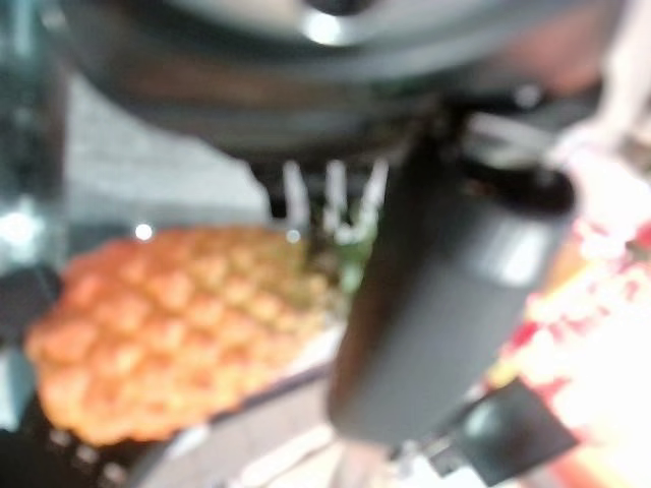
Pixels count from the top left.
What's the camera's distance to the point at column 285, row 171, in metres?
0.122 metres
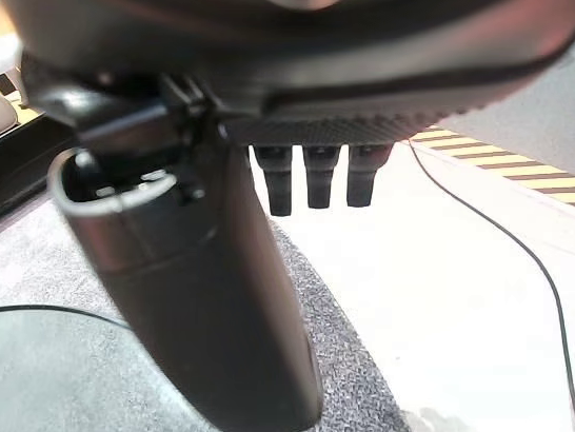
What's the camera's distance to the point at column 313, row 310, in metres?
0.534 metres
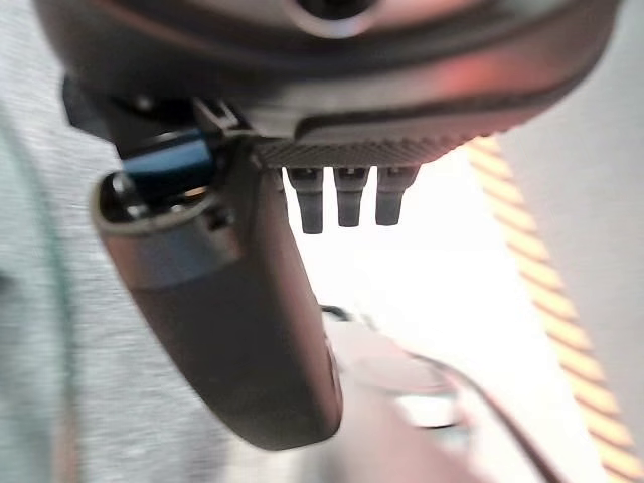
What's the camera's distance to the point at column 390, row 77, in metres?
0.044 metres
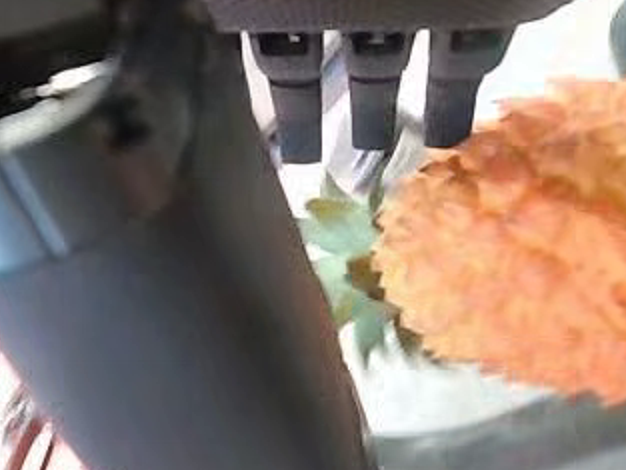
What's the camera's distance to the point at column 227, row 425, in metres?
0.072 metres
